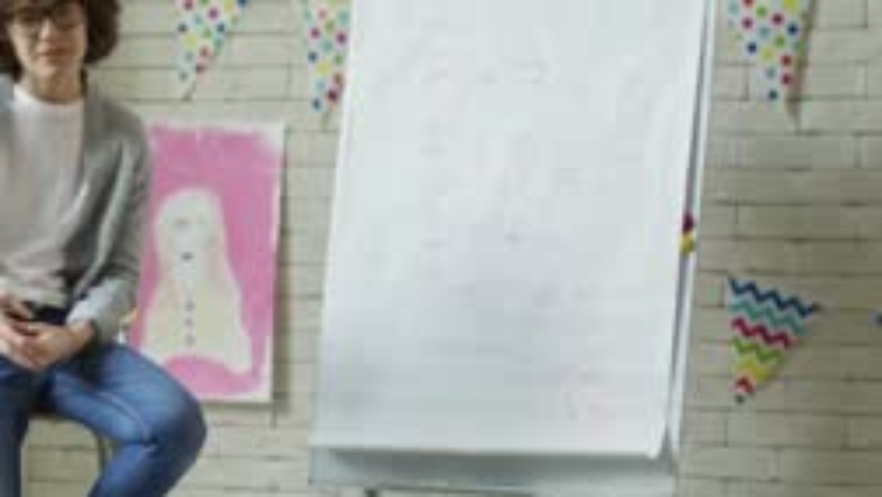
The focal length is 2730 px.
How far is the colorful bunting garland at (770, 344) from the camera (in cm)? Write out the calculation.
Edge pixels: (741, 277), (741, 402)
Physical size ≈ 23.0 cm
Size in pixels = 402 - 277 = 125 px
Distance = focal length × physical size / size in pixels = 2730 × 23.0 / 125 = 502.3 cm
